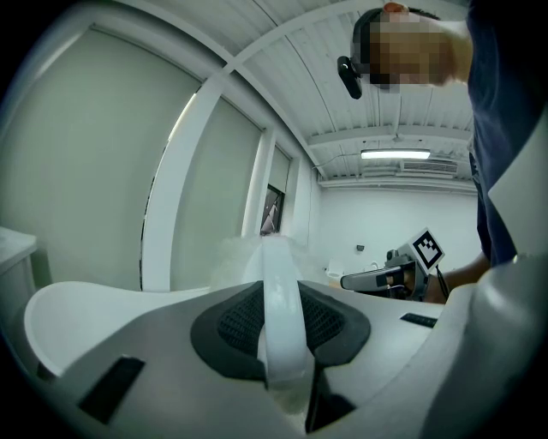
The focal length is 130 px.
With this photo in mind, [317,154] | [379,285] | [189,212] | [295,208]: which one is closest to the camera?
[379,285]

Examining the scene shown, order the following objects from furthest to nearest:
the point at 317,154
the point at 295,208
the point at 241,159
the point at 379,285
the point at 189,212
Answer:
the point at 317,154 > the point at 295,208 > the point at 241,159 > the point at 189,212 > the point at 379,285

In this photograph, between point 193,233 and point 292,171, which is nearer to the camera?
point 193,233

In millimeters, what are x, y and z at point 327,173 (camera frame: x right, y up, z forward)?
(1372, 1235, 3192)

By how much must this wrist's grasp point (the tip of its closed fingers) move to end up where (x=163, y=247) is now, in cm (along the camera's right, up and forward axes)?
(-80.3, -13.9, 62.7)

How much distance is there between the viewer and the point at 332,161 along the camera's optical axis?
8.754 ft

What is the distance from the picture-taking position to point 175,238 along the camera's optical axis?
92.3 centimetres

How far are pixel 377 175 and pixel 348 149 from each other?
0.93 meters

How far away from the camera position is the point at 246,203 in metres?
1.54

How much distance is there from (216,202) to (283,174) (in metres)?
1.36

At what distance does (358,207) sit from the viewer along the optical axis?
9.308 ft

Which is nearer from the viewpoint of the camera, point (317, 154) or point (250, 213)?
point (250, 213)

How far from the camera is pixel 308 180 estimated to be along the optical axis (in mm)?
2582

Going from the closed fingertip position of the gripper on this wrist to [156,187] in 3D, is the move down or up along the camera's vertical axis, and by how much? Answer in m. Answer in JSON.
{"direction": "up", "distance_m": 0.276}

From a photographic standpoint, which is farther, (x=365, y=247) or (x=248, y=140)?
(x=365, y=247)

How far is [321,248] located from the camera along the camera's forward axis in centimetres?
313.3

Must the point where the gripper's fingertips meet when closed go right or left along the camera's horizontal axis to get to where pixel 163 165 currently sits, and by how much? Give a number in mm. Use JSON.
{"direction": "left", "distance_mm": 794}

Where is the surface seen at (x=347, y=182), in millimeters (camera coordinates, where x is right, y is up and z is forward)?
(1649, 878, 2710)

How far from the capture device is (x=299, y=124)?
1762mm

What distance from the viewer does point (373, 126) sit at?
1.42m

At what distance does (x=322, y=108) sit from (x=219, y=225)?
201.1 cm

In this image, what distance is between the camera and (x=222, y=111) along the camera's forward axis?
3.637ft

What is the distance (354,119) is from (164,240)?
102.39 inches

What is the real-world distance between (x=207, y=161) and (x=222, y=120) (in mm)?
519

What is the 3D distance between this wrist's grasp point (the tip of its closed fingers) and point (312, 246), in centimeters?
306.2

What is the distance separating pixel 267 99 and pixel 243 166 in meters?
0.89

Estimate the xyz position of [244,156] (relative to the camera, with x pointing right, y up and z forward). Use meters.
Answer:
(-0.377, 0.769, 1.448)
